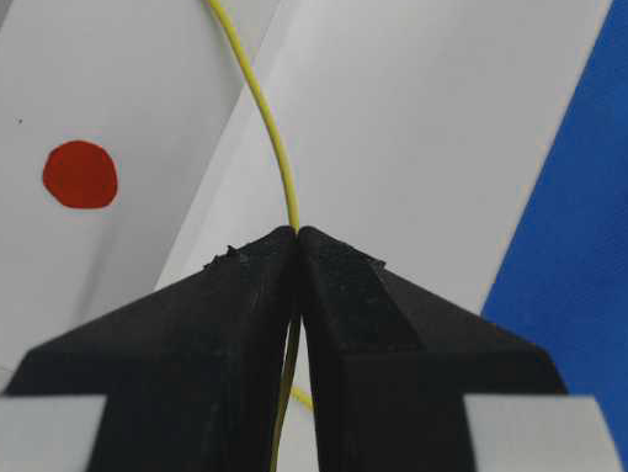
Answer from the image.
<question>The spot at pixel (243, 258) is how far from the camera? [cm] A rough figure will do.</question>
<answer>13 centimeters.</answer>
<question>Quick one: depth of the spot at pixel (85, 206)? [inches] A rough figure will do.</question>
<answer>7 inches.</answer>
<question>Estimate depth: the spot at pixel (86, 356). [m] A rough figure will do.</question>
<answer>0.08 meters.</answer>
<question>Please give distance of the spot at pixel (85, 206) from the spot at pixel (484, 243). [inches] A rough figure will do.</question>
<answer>4 inches.</answer>
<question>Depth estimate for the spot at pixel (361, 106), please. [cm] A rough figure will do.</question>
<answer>21 centimeters.</answer>
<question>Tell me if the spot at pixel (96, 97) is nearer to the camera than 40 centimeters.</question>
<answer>Yes.</answer>
